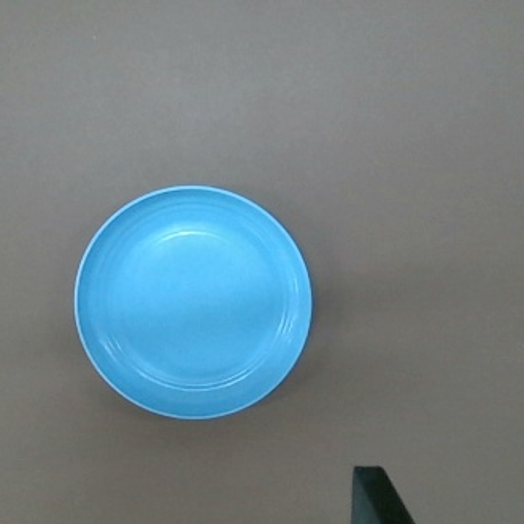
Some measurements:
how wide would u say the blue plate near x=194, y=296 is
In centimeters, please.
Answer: 20
